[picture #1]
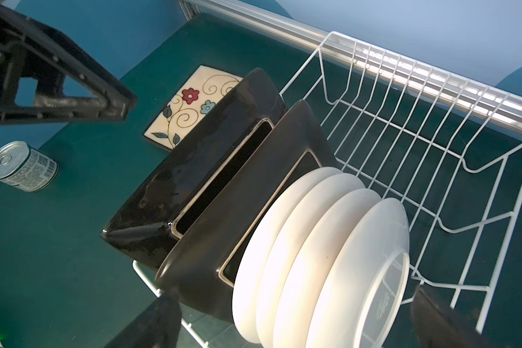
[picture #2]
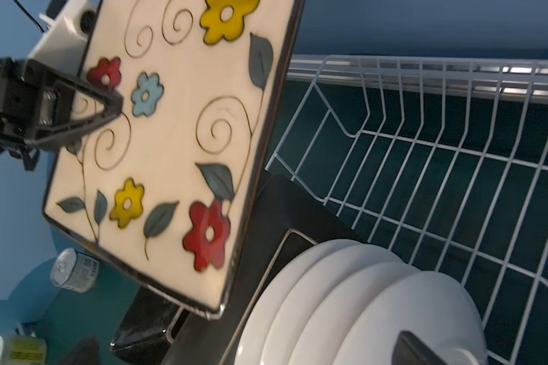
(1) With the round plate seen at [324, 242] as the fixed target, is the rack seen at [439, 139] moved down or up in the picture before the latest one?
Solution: down
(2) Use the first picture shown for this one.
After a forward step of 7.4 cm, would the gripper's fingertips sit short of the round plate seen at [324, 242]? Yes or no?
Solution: yes
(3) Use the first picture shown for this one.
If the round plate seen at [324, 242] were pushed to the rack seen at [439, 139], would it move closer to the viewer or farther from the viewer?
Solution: farther
